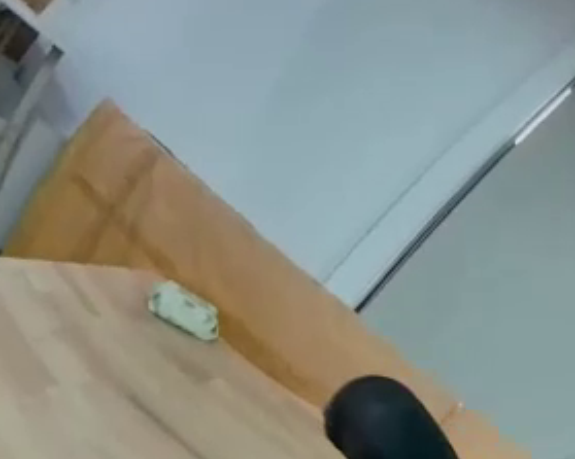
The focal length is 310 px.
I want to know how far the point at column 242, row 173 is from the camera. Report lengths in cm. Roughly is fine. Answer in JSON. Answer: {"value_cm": 105}
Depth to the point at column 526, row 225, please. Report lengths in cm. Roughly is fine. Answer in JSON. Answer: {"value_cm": 92}
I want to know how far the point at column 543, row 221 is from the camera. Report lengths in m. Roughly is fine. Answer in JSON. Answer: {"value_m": 0.91}
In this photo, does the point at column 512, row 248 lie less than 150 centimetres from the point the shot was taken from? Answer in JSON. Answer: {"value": true}
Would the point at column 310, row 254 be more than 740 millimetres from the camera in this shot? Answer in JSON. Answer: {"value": true}
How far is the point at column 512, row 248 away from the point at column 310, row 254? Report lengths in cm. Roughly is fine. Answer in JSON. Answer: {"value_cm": 70}
